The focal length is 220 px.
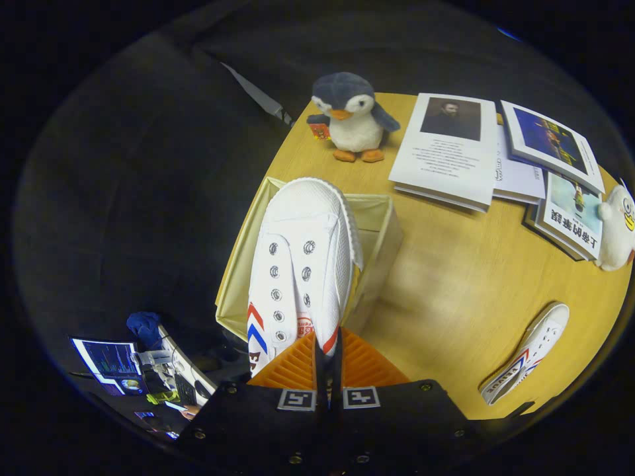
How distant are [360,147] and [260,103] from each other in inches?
31.42

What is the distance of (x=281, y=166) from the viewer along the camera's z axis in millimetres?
550

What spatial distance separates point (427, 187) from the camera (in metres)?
0.29

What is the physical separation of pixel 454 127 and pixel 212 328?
140.5 centimetres

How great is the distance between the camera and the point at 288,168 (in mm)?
533

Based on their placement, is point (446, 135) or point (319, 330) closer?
point (319, 330)

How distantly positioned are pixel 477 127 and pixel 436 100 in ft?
0.41

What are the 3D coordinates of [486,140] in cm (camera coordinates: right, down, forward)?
(27.0, -18.8, 23.7)

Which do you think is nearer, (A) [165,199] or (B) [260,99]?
(A) [165,199]

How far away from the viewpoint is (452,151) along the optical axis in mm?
273

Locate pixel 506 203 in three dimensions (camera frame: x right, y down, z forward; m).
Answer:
(0.344, -0.078, 0.282)

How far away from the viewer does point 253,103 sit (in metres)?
0.78

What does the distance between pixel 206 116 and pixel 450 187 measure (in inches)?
34.32

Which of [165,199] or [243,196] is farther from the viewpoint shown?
[243,196]

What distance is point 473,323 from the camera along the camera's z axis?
0.27m

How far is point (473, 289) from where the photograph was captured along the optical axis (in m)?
0.29

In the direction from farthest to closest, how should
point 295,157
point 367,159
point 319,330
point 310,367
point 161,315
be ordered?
point 161,315 → point 295,157 → point 367,159 → point 319,330 → point 310,367

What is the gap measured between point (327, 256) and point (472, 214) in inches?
13.18

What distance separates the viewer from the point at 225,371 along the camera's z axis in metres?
0.88

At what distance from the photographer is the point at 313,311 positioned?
124 millimetres

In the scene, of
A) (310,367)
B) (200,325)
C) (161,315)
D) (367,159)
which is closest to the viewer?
(310,367)

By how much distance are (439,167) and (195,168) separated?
2.686 ft

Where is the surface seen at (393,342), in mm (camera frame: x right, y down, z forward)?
(133, 212, 325)
